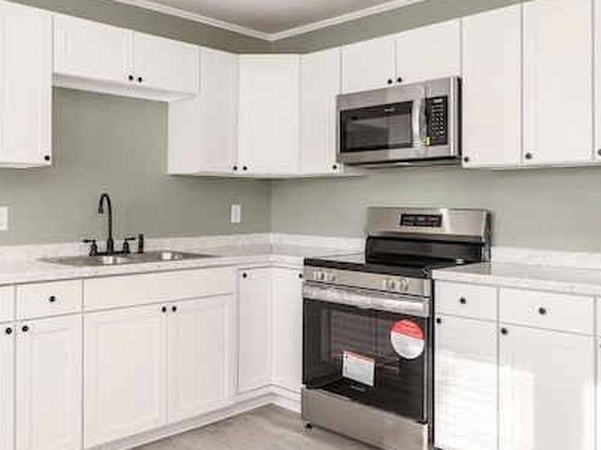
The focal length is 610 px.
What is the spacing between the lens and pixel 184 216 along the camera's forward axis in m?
3.96

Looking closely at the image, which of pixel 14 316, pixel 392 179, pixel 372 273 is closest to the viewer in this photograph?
pixel 14 316

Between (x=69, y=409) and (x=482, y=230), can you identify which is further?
(x=482, y=230)

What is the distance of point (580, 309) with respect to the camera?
8.14ft

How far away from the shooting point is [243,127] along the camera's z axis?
387 cm

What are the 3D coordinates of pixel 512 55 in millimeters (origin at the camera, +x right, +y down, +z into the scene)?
(1003, -805, 2916)

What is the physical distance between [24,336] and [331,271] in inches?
59.2

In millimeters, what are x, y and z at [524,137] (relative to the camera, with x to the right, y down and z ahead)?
(1046, -411, 2899)

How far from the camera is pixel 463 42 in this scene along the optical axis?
10.1 feet

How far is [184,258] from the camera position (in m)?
3.42

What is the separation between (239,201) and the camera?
4.31m

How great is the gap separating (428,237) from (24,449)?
2.28 metres

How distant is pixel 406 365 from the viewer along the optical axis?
2944 mm

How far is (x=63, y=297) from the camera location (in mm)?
2737

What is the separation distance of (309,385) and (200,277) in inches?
32.9

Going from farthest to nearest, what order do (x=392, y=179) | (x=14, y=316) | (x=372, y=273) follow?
(x=392, y=179) > (x=372, y=273) > (x=14, y=316)

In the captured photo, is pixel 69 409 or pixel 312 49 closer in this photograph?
pixel 69 409

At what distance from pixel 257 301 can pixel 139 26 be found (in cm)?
183

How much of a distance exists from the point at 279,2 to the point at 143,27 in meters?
0.86

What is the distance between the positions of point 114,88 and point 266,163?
1.03 m

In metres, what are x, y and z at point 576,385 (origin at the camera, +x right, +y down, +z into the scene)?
(1.09, 0.63, 2.50)

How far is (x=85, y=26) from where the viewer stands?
3.08 meters

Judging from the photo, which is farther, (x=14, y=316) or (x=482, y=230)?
(x=482, y=230)
